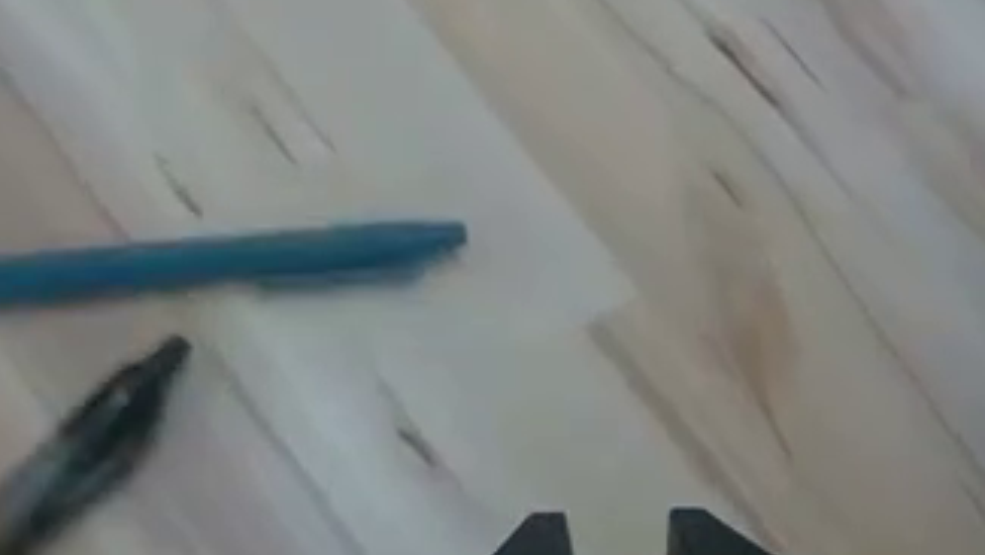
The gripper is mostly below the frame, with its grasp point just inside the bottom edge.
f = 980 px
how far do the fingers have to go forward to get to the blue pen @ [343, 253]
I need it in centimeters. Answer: 12.1 cm
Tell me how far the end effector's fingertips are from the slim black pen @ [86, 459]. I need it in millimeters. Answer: 126 mm
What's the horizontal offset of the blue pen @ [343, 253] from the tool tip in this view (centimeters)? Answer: Left: 5.2 cm
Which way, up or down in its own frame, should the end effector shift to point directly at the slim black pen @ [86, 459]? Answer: Down
